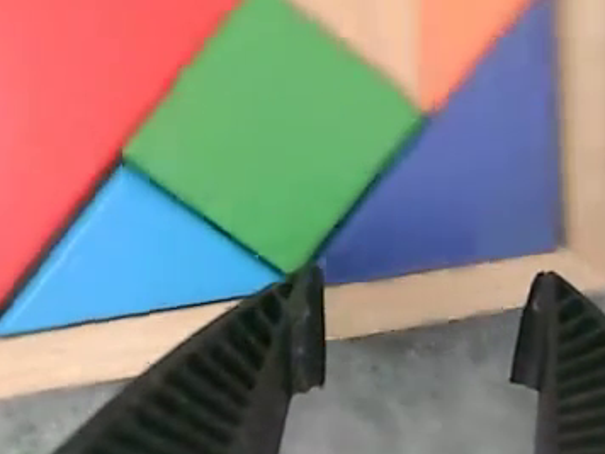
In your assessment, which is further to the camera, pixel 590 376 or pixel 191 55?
pixel 191 55

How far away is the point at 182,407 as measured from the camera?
97mm

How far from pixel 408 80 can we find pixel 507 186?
0.089ft

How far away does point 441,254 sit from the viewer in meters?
0.14

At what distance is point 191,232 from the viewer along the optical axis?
0.13 metres

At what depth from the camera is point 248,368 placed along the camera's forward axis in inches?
4.18

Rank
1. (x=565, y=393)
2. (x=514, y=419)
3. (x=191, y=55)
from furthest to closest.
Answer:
1. (x=514, y=419)
2. (x=191, y=55)
3. (x=565, y=393)

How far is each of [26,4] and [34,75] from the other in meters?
0.01

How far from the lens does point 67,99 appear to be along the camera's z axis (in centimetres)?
12.4

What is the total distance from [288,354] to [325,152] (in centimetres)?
3.6

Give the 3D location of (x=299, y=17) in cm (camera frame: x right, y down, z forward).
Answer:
(-0.1, -3.4, 12.4)

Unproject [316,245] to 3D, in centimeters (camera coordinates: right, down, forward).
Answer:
(0.3, 0.3, 13.5)

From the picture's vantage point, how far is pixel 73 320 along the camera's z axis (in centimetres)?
13.6

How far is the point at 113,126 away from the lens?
12.6cm

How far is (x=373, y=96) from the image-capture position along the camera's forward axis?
0.13m

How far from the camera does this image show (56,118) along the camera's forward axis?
0.12 m

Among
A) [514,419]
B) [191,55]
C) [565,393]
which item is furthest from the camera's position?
[514,419]

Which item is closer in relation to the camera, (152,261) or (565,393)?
(565,393)

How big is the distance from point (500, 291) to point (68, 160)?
79 mm

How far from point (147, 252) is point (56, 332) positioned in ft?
0.07

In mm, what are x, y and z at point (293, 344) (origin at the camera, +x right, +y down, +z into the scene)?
(-1, 17, 116)

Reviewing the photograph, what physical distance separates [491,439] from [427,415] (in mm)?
15

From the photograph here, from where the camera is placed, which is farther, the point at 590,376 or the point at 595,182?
the point at 595,182
